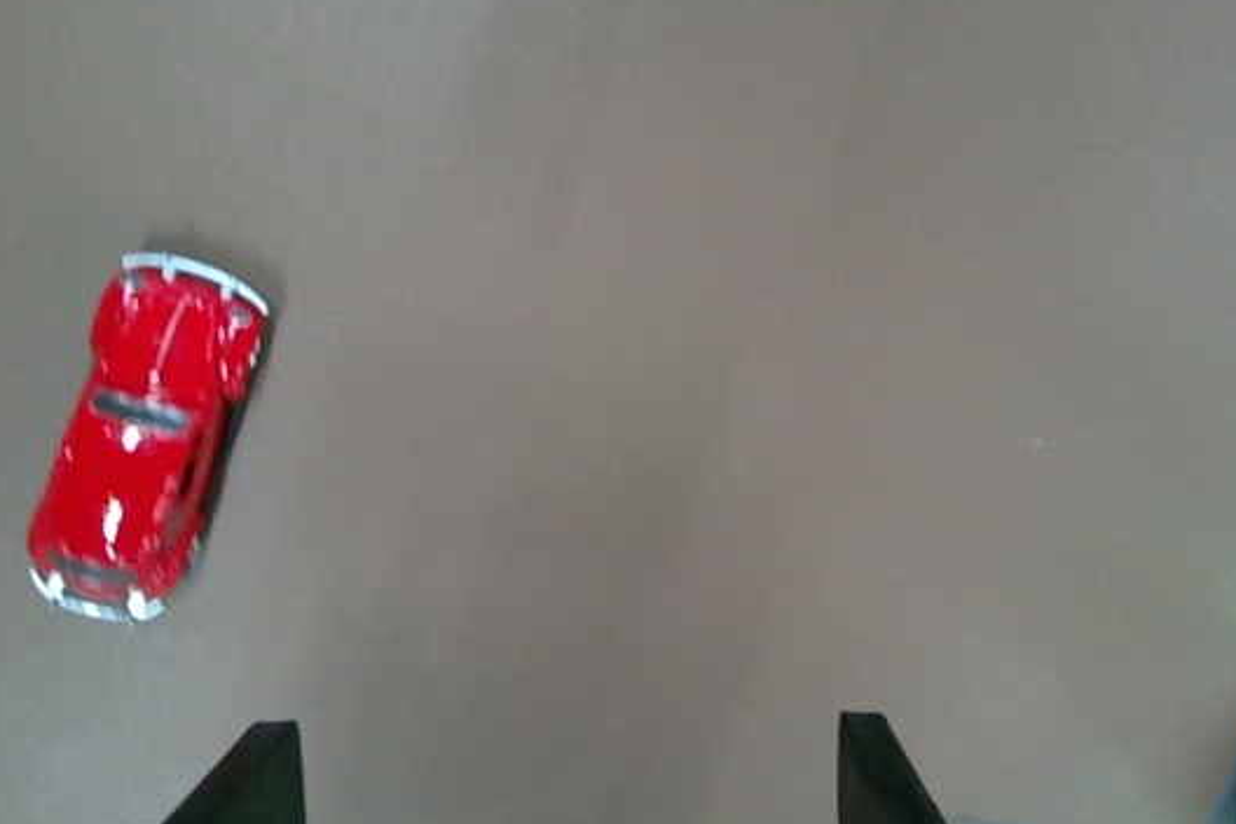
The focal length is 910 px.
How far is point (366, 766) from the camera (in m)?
0.333
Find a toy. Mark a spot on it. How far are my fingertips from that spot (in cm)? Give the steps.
Where the fingertips would meet: at (575, 734), depth ≈ 16.4 cm
Toy: at (122, 511), depth ≈ 27.0 cm
Forward = object depth − fingertip depth = 27.0 − 16.4 = 10.6 cm
Right of the fingertips ≈ -14.2 cm
Down from the fingertips ≈ -2.6 cm
Total distance = √(forward² + right² + down²) = √(10.6² + (-14.2)² + (-2.6)²) = 17.9 cm
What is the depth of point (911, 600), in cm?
37.6
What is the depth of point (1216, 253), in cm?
37.8
